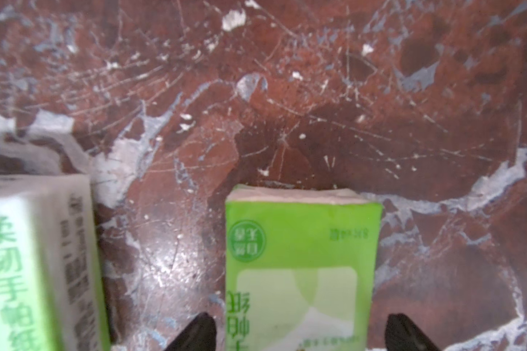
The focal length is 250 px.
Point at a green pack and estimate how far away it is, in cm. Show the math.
Position in the image: (302, 238)
Endpoints: (226, 292), (371, 293)
Size in the image = sqrt((371 - 226)^2 + (293 - 292)^2) = 145 px
True size: about 4.9 cm
Depth = focal length * true size / size in the image = 250 * 4.9 / 145 = 8.4 cm
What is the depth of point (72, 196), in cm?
8.2
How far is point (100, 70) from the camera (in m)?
0.088
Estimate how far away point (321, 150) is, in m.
0.104
